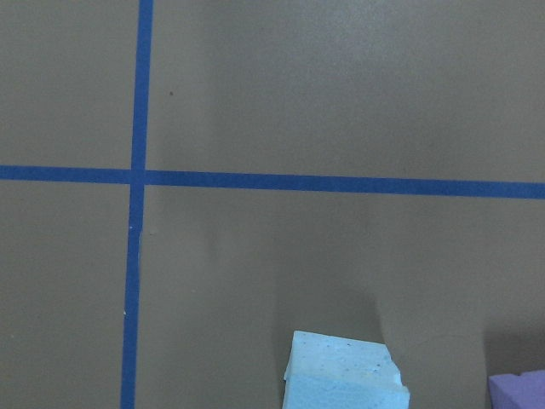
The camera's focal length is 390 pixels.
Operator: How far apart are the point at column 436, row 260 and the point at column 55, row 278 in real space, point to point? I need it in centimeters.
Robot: About 25.5 cm.
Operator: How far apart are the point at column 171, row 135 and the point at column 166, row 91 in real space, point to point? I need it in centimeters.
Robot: About 3.0 cm.
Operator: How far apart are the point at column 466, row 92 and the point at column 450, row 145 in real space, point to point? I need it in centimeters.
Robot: About 3.4 cm.
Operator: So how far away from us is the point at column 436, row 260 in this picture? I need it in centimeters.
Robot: The depth is 24.7 cm.
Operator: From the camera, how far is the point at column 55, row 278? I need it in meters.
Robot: About 0.271 m.
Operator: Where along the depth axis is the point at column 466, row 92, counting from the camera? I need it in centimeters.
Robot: About 24.5 cm from the camera.
